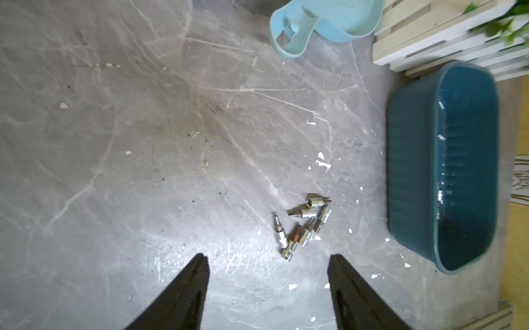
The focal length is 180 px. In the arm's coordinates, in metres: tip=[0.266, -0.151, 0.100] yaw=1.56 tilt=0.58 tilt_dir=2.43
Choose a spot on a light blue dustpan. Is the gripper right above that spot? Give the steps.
Light blue dustpan: at (344, 21)
Spot straight below the gripper: (227, 211)
Gap right in the picture ≈ 0.145 m
Gap up in the picture ≈ 0.209 m
Picture right, in the arm's axes = (cos(yaw), sin(yaw)) = (cos(1.56), sin(1.56)) = (0.011, 1.000)
Picture up, in the arm's axes = (-sin(yaw), cos(yaw)) = (-1.000, 0.011)
Move = gap right × picture right + gap up × picture up = 0.145 × (0.011, 1.000) + 0.209 × (-1.000, 0.011) = (-0.207, 0.147) m
Goal = tip + move = (0.266, -0.151) + (-0.207, 0.147) = (0.059, -0.004) m
Length of the move = √((-0.207)² + 0.147²) = 0.254 m
Lined up (within 0.02 m)? 0.254 ≥ 0.02, so no
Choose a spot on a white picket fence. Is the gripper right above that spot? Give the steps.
White picket fence: at (427, 35)
Spot straight below the gripper: (227, 211)
Gap right in the picture ≈ 0.198 m
Gap up in the picture ≈ 0.171 m
Picture right, in the arm's axes = (cos(yaw), sin(yaw)) = (cos(1.56), sin(1.56)) = (0.011, 1.000)
Picture up, in the arm's axes = (-sin(yaw), cos(yaw)) = (-1.000, 0.011)
Move = gap right × picture right + gap up × picture up = 0.198 × (0.011, 1.000) + 0.171 × (-1.000, 0.011) = (-0.169, 0.200) m
Goal = tip + move = (0.266, -0.151) + (-0.169, 0.200) = (0.097, 0.049) m
Length of the move = √((-0.169)² + 0.200²) = 0.262 m
Lined up (within 0.02 m)? 0.262 ≥ 0.02, so no
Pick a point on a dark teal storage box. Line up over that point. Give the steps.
Dark teal storage box: at (443, 111)
Spot straight below the gripper: (227, 211)
Gap right in the picture ≈ 0.363 m
Gap up in the picture ≈ 0.120 m
Picture right, in the arm's axes = (cos(yaw), sin(yaw)) = (cos(1.56), sin(1.56)) = (0.011, 1.000)
Picture up, in the arm's axes = (-sin(yaw), cos(yaw)) = (-1.000, 0.011)
Move = gap right × picture right + gap up × picture up = 0.363 × (0.011, 1.000) + 0.120 × (-1.000, 0.011) = (-0.116, 0.364) m
Goal = tip + move = (0.266, -0.151) + (-0.116, 0.364) = (0.150, 0.213) m
Length of the move = √((-0.116)² + 0.364²) = 0.382 m
Lined up before the move (within 0.02 m)? 0.382 ≥ 0.02, so no
